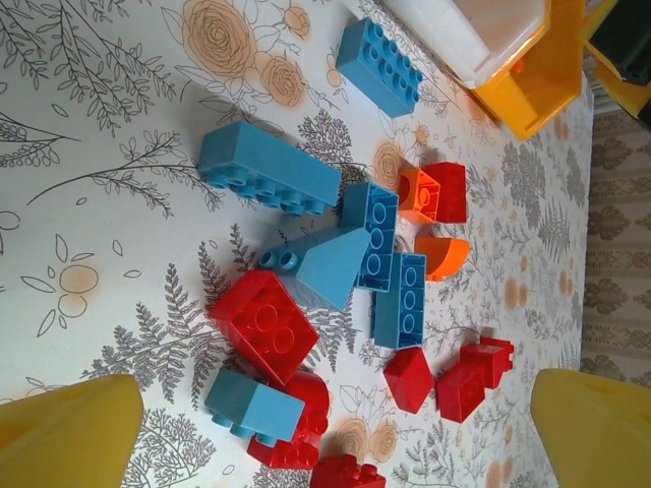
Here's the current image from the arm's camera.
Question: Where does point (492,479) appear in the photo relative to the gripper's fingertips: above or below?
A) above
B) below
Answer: B) below

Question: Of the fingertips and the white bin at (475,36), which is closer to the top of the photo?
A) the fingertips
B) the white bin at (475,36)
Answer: B) the white bin at (475,36)

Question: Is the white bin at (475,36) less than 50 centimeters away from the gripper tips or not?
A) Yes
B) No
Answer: A) Yes

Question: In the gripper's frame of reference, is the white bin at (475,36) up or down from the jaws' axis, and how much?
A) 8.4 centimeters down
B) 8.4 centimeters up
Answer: B) 8.4 centimeters up

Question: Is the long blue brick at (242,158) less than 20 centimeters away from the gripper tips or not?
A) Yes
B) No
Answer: A) Yes

